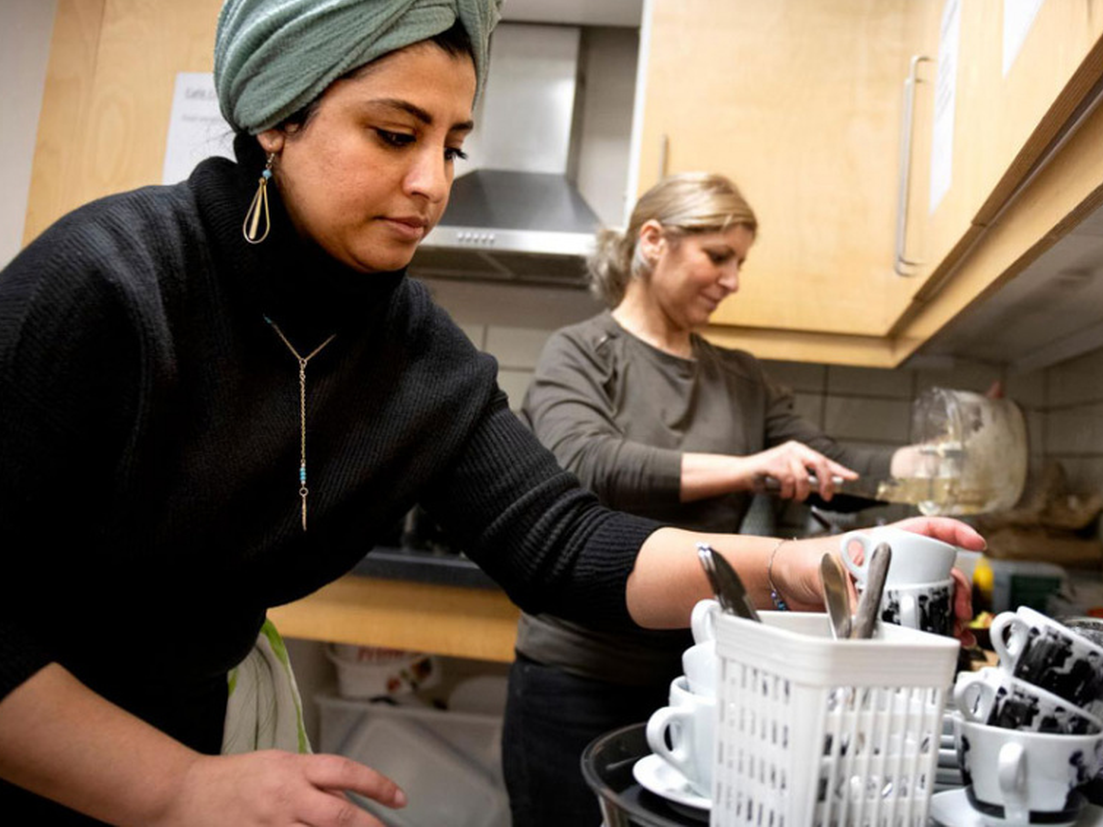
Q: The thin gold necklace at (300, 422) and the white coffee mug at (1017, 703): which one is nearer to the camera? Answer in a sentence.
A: That's the white coffee mug.
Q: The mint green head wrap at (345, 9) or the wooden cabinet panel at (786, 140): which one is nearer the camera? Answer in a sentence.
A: That's the mint green head wrap.
